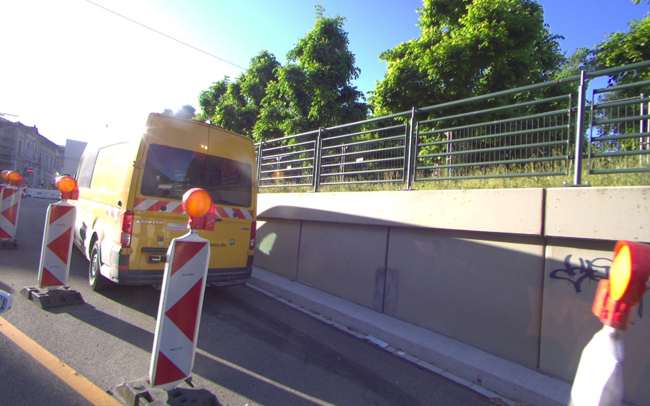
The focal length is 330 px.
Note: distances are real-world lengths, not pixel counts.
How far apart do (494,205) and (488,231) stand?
0.29m

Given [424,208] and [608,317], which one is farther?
[424,208]

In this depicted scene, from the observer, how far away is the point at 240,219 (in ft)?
16.5

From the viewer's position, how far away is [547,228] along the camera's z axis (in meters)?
3.51

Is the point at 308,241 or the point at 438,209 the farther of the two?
the point at 308,241

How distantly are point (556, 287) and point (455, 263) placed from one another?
3.57 feet

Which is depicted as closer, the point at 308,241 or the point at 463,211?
the point at 463,211

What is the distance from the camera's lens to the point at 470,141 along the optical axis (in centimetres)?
435

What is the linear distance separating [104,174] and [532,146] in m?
5.84

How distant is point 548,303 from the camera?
11.6ft

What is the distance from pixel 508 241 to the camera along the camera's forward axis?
385 centimetres

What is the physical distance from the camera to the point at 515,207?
3.72 metres

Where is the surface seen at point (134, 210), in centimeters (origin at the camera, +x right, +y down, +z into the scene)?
(-235, -2, 408)

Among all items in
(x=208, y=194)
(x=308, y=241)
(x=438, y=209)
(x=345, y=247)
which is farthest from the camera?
(x=308, y=241)

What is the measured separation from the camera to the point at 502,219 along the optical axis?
3811 mm

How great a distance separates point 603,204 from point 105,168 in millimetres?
6319

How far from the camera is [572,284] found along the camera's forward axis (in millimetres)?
3395

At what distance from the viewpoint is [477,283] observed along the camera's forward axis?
4.04 metres

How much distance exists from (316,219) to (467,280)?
9.07 ft

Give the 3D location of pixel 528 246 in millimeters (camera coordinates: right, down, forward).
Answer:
(2238, 371, 3706)

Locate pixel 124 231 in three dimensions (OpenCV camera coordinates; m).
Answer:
(-2.97, 0.27, 4.91)

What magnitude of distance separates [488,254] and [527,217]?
24.2 inches

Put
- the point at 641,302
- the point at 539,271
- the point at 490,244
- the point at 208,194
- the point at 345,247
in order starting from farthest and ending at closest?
the point at 345,247, the point at 490,244, the point at 539,271, the point at 641,302, the point at 208,194
